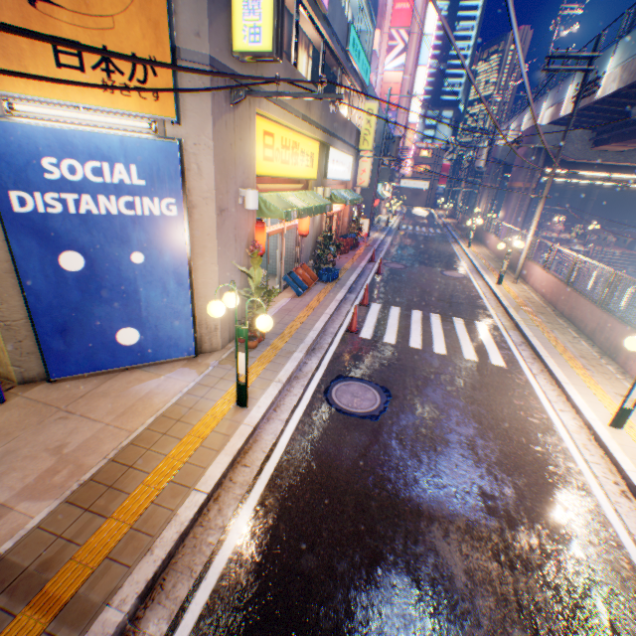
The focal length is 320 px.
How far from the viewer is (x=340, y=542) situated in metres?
4.12

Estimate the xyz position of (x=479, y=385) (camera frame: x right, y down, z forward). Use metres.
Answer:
(3.95, 1.64, 7.77)

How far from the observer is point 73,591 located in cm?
324

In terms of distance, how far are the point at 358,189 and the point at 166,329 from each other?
1656 cm

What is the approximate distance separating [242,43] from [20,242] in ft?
17.1

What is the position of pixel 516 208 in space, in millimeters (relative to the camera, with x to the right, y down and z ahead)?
(16998, -9415, 27266)

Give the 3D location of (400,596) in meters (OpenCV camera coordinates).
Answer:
(0.95, 3.19, 3.63)

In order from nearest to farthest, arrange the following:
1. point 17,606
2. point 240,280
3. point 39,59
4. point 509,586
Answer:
1. point 17,606
2. point 509,586
3. point 39,59
4. point 240,280

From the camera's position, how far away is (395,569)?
12.7 feet

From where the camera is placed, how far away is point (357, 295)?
13.1 metres

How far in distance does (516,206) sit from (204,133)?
2928 centimetres

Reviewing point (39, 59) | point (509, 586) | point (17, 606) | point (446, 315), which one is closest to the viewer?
point (17, 606)

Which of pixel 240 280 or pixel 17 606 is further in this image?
pixel 240 280

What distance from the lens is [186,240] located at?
626cm

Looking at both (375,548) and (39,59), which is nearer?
(375,548)

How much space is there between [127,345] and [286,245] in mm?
8176

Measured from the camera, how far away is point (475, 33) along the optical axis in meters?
79.9

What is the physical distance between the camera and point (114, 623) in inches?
120

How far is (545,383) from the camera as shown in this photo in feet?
26.6

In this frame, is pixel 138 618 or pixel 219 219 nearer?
pixel 138 618

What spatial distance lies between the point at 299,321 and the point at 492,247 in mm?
20406

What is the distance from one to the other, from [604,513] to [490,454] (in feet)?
5.33

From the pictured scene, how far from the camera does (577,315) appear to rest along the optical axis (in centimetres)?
1116
